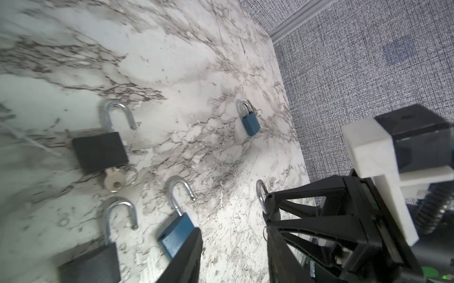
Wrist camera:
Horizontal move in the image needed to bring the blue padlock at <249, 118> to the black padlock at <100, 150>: left.
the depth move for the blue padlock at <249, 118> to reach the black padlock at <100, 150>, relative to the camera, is closer
